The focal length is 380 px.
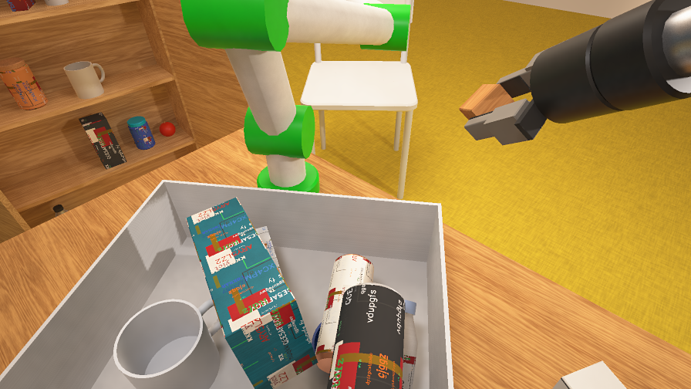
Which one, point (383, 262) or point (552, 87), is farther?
point (383, 262)

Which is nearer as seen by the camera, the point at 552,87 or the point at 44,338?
the point at 552,87

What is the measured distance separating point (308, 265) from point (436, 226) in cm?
20.3

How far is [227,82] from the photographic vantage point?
121.9 centimetres

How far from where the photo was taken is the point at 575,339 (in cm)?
48.1

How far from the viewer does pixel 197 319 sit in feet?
1.471

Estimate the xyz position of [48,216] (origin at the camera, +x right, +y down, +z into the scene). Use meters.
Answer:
(-1.145, 0.085, 1.448)

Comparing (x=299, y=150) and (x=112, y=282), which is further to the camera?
(x=299, y=150)

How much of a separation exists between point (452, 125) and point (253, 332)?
203.0 centimetres

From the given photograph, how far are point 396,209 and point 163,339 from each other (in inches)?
13.39

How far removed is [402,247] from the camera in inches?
22.15

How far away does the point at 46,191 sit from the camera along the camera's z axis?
129.6 centimetres

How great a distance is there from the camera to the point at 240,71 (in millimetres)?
482

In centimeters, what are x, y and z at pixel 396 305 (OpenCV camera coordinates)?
(5.0, 10.8, 36.8)

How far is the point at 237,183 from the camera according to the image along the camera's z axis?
28.90 inches

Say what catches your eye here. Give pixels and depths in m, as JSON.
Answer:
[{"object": "box", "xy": [251, 297], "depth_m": 0.314}, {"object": "mug", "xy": [167, 345], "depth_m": 0.475}]

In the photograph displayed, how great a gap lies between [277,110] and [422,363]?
15.33 inches

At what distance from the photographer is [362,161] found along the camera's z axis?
188.7 centimetres
